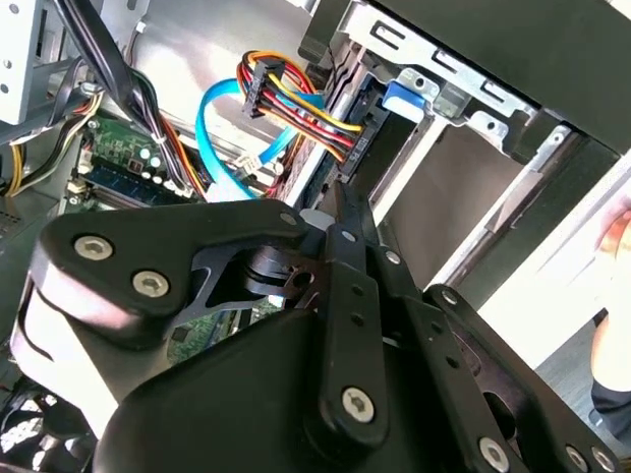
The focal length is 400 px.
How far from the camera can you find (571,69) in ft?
0.461

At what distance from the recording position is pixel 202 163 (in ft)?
0.894

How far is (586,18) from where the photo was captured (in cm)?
13.3

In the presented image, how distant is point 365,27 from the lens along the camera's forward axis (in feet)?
0.452

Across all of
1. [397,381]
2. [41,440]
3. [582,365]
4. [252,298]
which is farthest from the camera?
[582,365]

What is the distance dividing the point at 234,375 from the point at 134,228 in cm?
3.7

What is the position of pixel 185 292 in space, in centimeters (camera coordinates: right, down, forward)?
(-2.4, 1.0, 7.4)

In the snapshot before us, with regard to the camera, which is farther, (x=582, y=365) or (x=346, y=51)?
(x=582, y=365)

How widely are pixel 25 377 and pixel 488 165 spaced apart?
408mm

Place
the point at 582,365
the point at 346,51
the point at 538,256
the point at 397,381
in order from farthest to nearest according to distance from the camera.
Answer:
the point at 582,365
the point at 538,256
the point at 346,51
the point at 397,381

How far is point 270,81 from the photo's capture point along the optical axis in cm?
16.3

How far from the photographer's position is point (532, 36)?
13.5cm

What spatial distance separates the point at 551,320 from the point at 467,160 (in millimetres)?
271

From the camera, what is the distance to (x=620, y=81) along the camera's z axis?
14.3 centimetres

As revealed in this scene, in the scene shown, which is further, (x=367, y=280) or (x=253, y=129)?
(x=253, y=129)

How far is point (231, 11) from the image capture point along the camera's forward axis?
28.3 centimetres

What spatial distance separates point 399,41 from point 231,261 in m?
0.097

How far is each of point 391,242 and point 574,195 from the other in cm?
15.7

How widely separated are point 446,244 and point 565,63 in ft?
0.389

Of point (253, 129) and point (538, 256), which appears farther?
point (538, 256)

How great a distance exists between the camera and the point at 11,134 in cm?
21.4

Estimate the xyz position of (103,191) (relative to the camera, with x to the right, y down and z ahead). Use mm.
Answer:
(-169, -36, 318)

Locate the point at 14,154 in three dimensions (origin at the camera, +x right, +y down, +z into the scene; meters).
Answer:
(-0.218, -0.060, 0.289)
